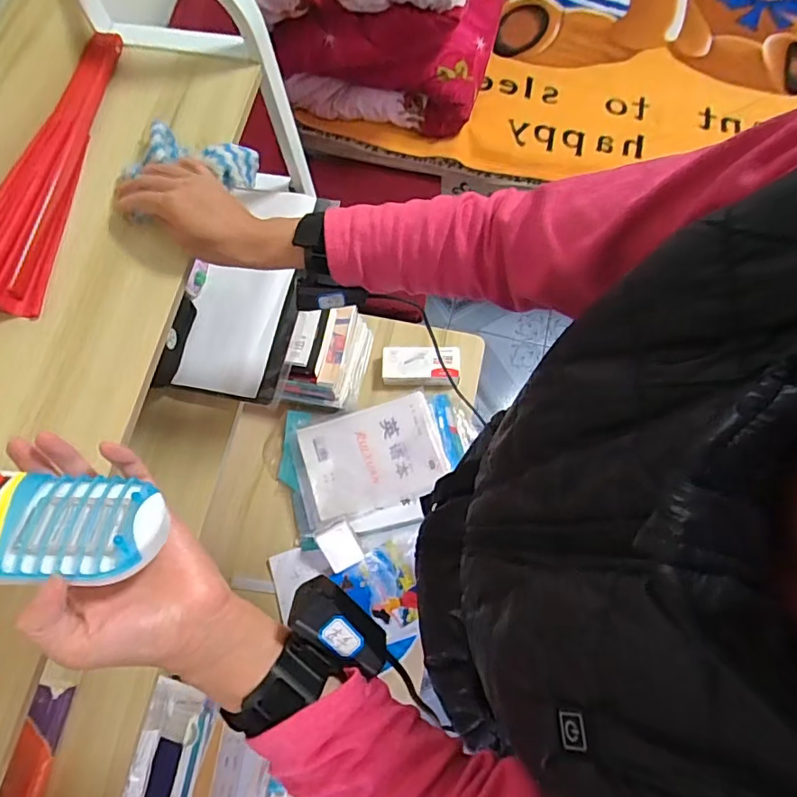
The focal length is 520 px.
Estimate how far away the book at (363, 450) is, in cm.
101.6
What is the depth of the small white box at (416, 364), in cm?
108.5
